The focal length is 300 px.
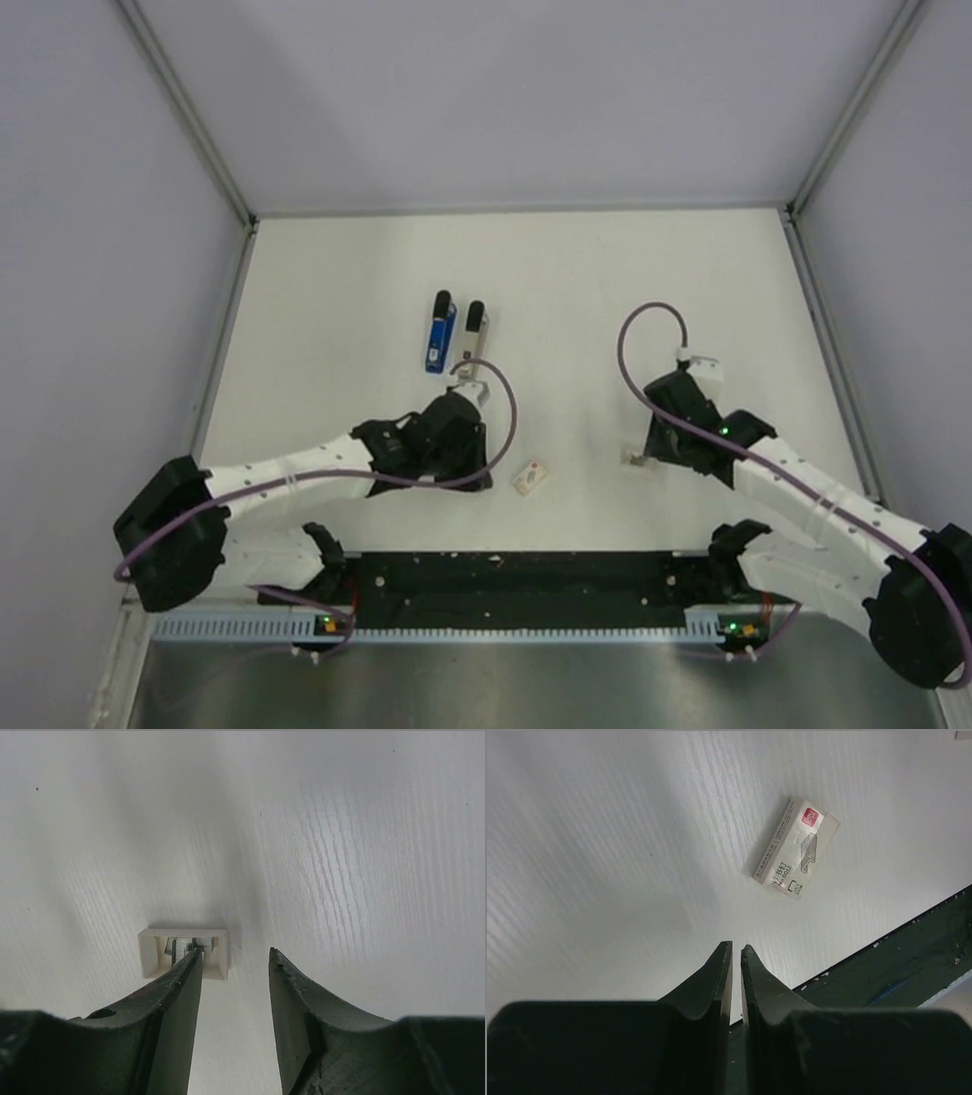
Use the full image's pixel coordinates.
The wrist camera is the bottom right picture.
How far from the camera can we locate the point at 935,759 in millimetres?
208

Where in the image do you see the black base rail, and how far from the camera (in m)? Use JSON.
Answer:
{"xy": [896, 966], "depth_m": 0.281}

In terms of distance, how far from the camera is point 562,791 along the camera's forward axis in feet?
0.426

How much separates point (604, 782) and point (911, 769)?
19.9 centimetres

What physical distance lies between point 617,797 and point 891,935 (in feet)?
0.802

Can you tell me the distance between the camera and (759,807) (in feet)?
0.555

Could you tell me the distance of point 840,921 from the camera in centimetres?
23.2

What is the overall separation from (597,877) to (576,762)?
52 mm

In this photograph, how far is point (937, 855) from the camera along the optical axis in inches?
9.83

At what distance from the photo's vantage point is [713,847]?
0.167 metres

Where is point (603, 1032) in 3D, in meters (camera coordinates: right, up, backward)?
(-0.014, -0.013, -0.032)

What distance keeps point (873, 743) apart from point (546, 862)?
19.9cm

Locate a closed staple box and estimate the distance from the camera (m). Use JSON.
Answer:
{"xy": [795, 847], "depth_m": 0.170}

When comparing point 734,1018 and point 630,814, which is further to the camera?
point 734,1018

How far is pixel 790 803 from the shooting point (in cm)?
17.4

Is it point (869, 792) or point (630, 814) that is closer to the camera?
point (630, 814)

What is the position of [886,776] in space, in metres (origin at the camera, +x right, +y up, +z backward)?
(0.103, 0.092, -0.197)

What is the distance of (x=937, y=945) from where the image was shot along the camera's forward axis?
297mm

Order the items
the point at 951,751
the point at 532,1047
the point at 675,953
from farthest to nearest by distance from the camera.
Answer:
the point at 951,751
the point at 675,953
the point at 532,1047
